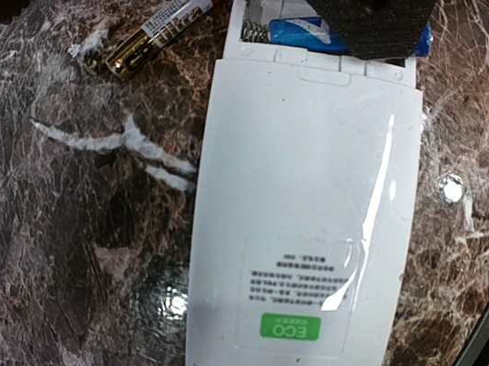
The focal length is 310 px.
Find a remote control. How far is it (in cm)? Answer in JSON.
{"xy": [304, 235], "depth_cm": 7.3}
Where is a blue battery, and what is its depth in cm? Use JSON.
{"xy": [298, 31], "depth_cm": 7.0}
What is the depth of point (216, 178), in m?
0.072
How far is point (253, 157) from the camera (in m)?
0.072
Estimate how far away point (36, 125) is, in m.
0.089
